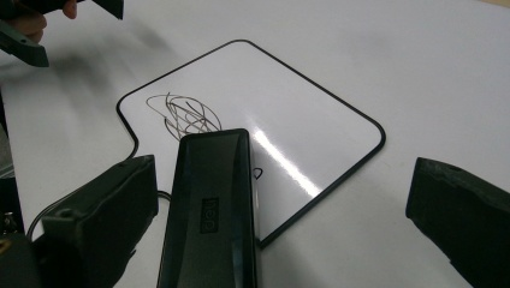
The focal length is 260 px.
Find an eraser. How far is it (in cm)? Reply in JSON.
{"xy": [211, 210], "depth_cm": 14.6}
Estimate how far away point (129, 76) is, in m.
0.29
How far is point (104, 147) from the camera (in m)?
0.23
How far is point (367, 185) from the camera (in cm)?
17.9
